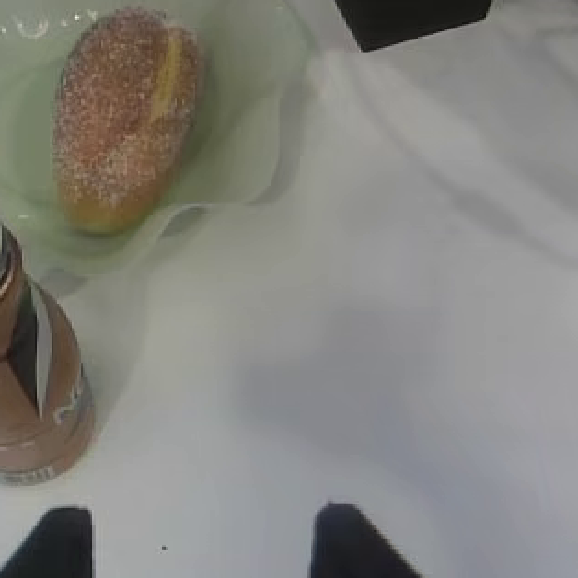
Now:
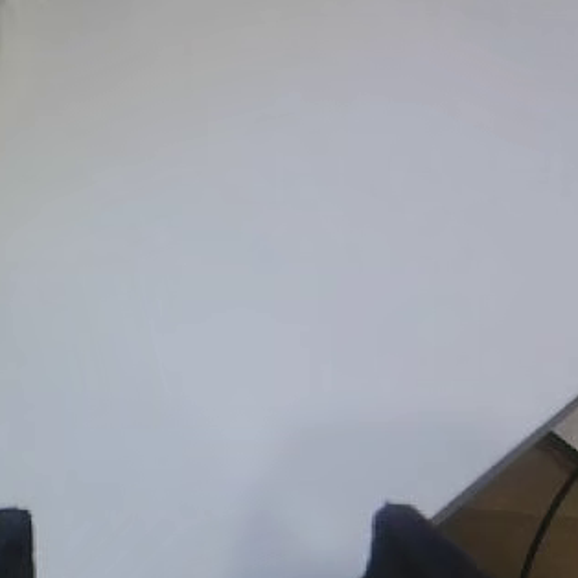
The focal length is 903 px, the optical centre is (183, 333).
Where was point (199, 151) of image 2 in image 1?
[516, 443]
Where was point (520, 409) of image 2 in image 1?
out of view
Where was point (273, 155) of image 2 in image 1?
out of view
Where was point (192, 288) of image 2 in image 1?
out of view
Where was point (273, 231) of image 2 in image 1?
out of view
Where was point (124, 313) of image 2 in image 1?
out of view
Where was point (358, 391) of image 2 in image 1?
out of view
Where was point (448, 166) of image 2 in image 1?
out of view
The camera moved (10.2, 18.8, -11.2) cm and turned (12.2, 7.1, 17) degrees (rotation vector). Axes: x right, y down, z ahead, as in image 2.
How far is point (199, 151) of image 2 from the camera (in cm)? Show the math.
Same point in image 1: (516, 443)
Lens distortion: small
Without the rotation = (516, 443) rotated by (-12.2, -7.1, -17) degrees = (450, 547)
Parallax in y = 547 - 151 = 396 px
Pixels from centre = 547 - 333 = 214 px
Depth = (focal length * move down - pixels from centre * move ahead) / parallax = (903 * 18.8 - 214 * (-11.2)) / 396 = (16976.4 - (-2396.8)) / 396 = 19373.2 / 396 = 48.9 cm
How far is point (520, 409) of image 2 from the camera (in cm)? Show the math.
Same point in image 1: out of view, so can't triangulate
Depth: about 38.2 cm
